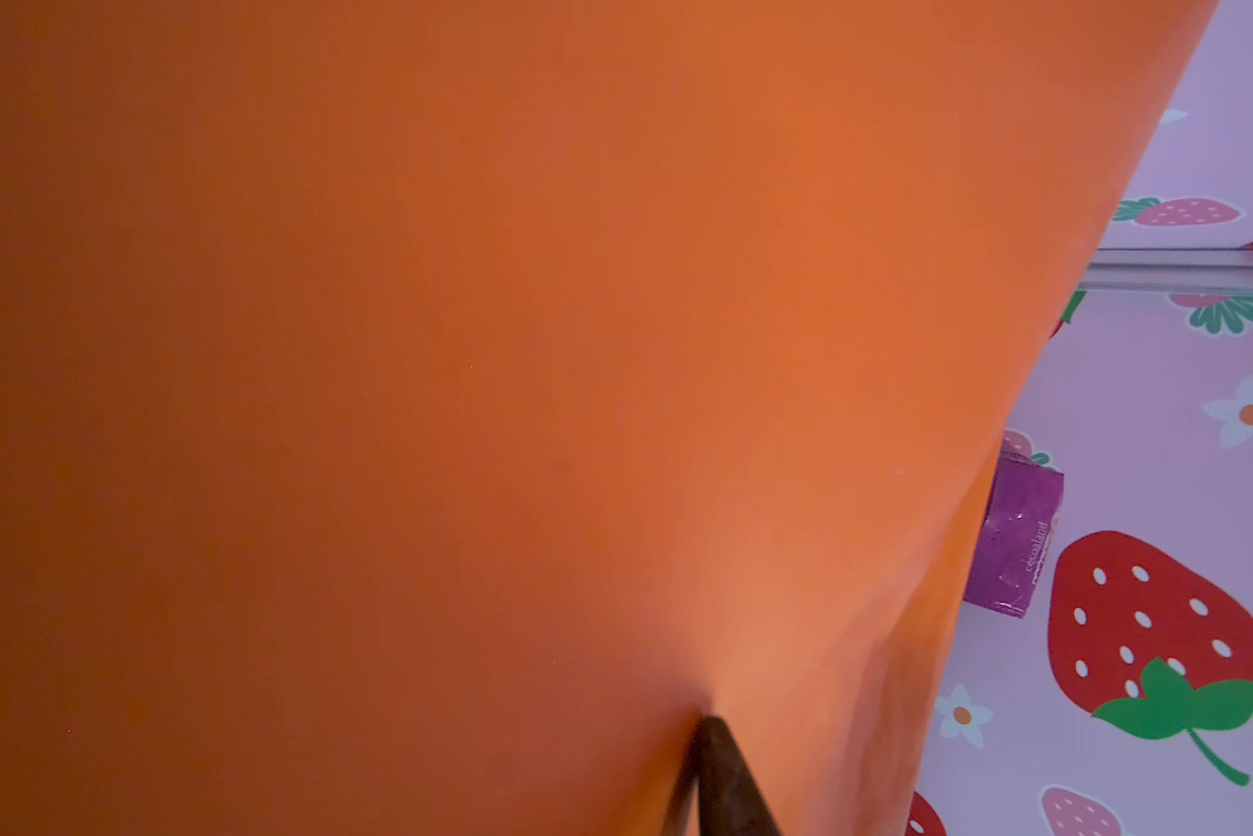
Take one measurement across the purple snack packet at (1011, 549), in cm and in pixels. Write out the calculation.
True span ≈ 12.9 cm
Endpoints: (997, 610), (1033, 463)
Span in the image = √((1033 − 997)² + (610 − 463)²) = 151 px
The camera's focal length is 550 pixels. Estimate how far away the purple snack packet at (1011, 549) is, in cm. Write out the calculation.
Depth = focal length × true span ÷ span in the image = 550 × 12.9 ÷ 151 = 47.0 cm
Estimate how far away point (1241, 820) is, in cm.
49.7
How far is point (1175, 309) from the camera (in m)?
0.539
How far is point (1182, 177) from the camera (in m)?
0.401
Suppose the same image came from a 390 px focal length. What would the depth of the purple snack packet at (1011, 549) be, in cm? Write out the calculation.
Depth = focal length × true span ÷ span in the image = 390 × 12.9 ÷ 151 = 33.3 cm
